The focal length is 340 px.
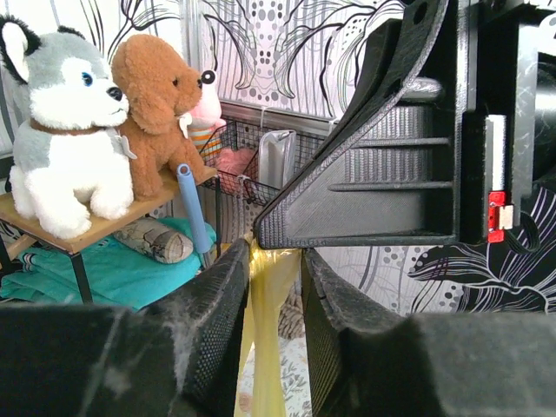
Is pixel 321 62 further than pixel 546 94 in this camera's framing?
Yes

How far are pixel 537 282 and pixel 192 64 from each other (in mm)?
831

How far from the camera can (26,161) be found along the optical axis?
0.385 m

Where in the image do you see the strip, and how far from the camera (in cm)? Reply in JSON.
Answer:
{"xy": [265, 290], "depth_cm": 13.9}

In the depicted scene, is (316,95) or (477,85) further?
(316,95)

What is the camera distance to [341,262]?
2.683ft

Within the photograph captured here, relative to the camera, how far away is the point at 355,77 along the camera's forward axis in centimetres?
62.0

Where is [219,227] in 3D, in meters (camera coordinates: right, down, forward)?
(-0.115, 0.026, 0.674)

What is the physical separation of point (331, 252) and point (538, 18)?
72.9 cm

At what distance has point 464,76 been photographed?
11.9 centimetres

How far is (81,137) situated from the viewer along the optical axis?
0.404m

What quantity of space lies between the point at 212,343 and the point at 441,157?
0.105 metres

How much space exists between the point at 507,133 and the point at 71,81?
1.348 feet

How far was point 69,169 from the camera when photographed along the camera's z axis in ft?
1.326

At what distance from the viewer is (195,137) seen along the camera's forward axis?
2.304 ft

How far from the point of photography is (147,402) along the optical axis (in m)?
0.046

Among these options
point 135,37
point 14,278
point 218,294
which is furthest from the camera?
point 14,278

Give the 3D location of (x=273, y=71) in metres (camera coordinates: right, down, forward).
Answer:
(-0.008, -0.295, 0.697)
